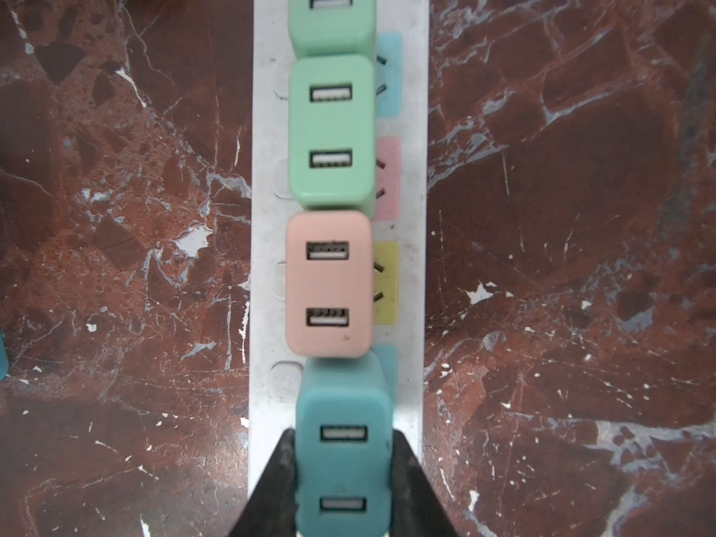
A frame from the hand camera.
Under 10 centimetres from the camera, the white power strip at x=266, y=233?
no
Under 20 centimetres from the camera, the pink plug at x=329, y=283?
yes
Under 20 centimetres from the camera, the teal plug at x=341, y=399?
yes
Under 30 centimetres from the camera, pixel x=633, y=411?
yes
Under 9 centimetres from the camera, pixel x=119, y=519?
no
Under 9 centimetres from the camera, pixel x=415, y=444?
no
